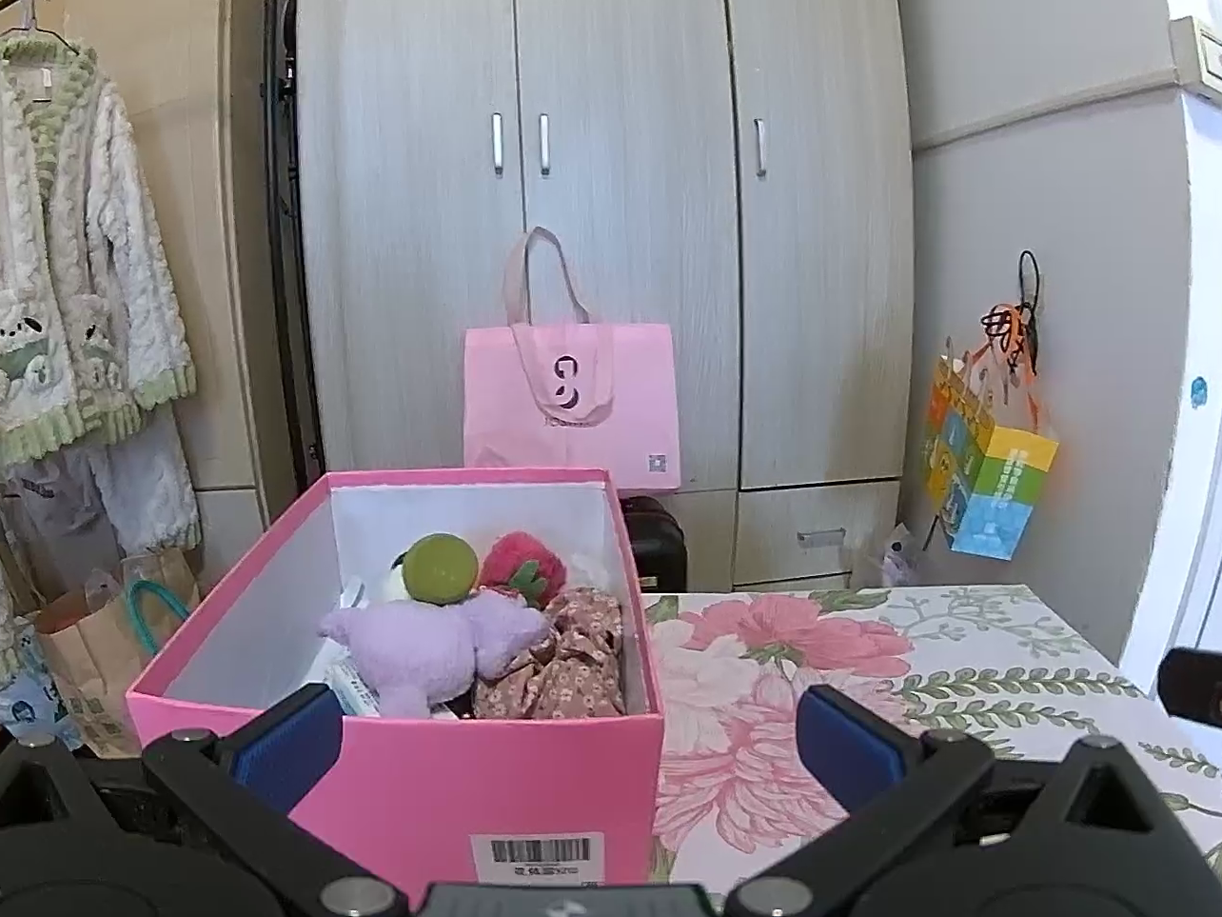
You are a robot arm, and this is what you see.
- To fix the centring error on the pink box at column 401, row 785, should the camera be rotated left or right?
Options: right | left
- left
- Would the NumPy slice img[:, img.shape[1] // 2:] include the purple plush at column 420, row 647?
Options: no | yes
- no
